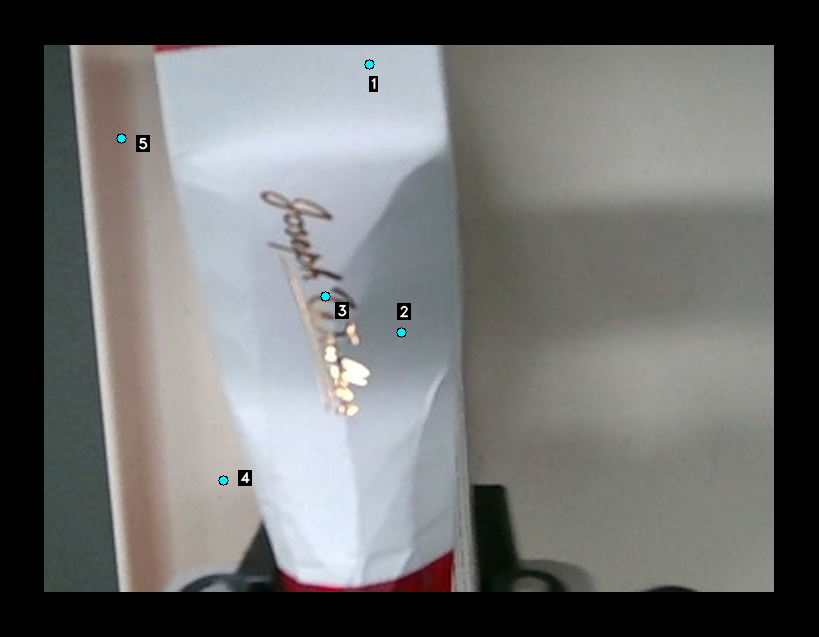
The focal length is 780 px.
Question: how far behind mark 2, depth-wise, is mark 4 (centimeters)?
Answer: That's about 9.5 centimeters.

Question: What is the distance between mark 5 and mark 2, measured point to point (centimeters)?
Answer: Around 11.5 centimeters, point to point.

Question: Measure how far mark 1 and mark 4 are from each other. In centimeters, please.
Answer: approx 12.9 centimeters

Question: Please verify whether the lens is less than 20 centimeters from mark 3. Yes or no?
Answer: Yes.

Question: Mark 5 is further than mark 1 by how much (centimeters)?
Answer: About 8.8 centimeters further away.

